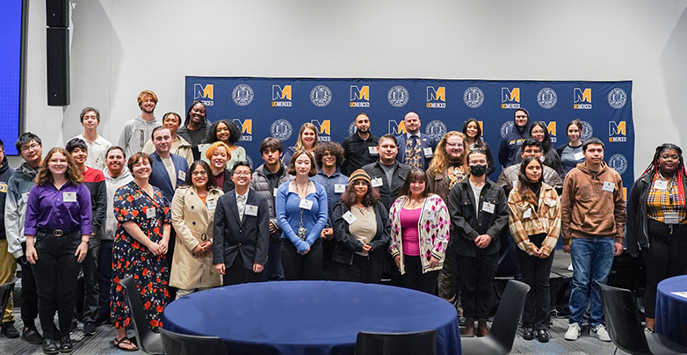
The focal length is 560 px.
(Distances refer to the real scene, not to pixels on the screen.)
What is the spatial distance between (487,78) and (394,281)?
364 cm

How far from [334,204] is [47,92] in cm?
410

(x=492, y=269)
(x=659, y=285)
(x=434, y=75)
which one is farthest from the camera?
(x=434, y=75)

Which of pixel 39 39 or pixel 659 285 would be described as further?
pixel 39 39

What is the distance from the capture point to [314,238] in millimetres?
4272

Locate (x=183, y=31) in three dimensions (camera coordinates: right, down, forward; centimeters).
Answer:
(-200, -183, 697)

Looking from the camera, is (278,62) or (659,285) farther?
(278,62)

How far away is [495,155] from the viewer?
7.11m

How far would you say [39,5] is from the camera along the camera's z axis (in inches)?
263

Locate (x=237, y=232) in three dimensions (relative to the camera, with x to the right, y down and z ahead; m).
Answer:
(-0.78, 0.41, 4.11)

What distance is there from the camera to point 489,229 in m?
4.43

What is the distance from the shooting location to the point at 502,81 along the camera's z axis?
23.7 ft

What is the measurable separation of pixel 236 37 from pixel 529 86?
12.4ft

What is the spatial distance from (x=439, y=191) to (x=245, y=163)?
1717 mm

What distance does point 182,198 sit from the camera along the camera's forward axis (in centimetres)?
423

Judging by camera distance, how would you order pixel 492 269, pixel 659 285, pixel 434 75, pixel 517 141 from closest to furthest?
1. pixel 659 285
2. pixel 492 269
3. pixel 517 141
4. pixel 434 75

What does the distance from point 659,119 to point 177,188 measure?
6.34 m

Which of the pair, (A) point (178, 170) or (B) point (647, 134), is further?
(B) point (647, 134)

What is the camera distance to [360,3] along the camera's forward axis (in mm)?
7201

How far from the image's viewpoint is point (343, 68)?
281 inches

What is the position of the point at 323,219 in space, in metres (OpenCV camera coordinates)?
(-0.15, 0.32, 4.35)

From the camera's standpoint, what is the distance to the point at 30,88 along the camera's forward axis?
661 centimetres

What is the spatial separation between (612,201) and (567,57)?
3304 mm
